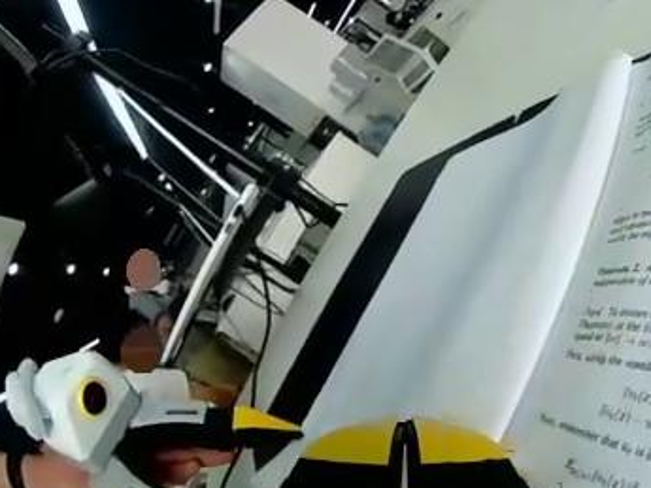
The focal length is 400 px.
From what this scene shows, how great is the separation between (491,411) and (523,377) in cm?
1.4

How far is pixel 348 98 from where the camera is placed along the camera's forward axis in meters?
4.138

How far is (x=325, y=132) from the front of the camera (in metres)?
4.507

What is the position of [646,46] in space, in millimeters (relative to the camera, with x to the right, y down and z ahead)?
(152, -101, 130)

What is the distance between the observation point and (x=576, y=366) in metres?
0.081

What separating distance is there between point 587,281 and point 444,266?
3.97 inches

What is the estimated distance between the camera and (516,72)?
0.908ft

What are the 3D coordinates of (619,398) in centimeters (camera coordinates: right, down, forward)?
(6.2, 3.4, 6.4)

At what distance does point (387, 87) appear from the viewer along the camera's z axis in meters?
3.428

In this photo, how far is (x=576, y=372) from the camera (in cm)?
8.0

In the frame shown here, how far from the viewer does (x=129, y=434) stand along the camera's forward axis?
0.247 meters

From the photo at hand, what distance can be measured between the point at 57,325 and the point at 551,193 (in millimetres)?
5542

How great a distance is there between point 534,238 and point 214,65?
522.1 cm

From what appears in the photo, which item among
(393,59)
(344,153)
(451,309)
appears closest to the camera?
(451,309)

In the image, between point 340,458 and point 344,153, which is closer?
point 340,458

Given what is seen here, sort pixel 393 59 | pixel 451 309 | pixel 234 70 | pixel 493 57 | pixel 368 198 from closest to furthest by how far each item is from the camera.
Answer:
pixel 451 309
pixel 493 57
pixel 368 198
pixel 393 59
pixel 234 70

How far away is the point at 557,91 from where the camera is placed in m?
0.194

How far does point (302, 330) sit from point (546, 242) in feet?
1.005

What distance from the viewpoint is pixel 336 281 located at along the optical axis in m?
0.383

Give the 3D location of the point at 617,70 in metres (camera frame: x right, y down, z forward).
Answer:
(0.121, -0.077, 0.125)

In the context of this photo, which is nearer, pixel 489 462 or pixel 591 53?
pixel 489 462

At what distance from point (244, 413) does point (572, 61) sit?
1.060 ft

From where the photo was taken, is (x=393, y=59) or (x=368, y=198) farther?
(x=393, y=59)
